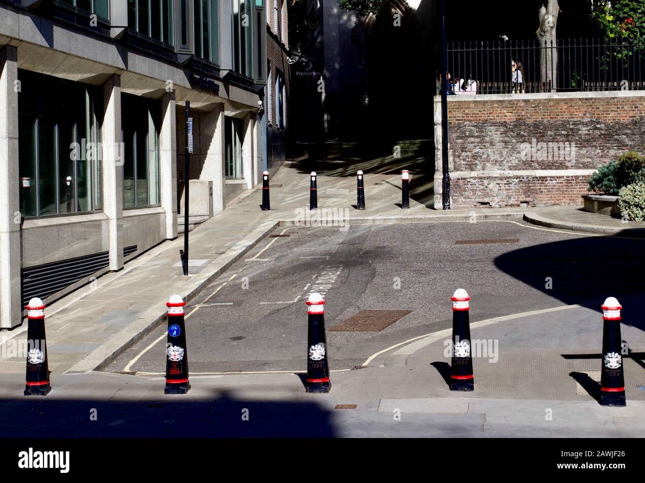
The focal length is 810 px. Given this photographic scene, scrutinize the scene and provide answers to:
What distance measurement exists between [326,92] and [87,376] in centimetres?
3700

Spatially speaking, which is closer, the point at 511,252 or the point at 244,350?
the point at 244,350

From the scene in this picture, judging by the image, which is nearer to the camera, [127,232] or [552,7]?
[127,232]

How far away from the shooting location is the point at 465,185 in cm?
2311

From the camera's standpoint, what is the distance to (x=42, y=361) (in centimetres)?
880

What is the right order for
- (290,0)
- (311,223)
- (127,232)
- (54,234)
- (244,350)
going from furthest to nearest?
(290,0) → (311,223) → (127,232) → (54,234) → (244,350)

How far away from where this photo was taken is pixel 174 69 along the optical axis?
787 inches

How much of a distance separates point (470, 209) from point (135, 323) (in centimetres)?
1269

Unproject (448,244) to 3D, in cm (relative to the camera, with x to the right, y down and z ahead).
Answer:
(274, 7, 1746)

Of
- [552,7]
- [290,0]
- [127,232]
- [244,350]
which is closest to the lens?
[244,350]

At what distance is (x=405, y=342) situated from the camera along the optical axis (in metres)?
10.8

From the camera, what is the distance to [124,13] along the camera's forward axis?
1637 cm

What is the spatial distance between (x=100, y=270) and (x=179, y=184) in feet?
29.5

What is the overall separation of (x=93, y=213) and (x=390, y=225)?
301 inches

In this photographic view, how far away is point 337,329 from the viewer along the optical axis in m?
11.8

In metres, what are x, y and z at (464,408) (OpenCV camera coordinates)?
(1.32, 1.55, 7.47)

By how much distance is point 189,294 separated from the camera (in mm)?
14295

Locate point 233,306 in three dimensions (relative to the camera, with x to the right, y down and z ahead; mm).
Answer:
(-1492, 1104, 13600)

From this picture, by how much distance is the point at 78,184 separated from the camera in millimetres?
15894

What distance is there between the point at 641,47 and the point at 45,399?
2004cm

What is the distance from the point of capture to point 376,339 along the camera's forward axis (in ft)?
36.7

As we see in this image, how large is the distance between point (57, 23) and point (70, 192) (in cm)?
325
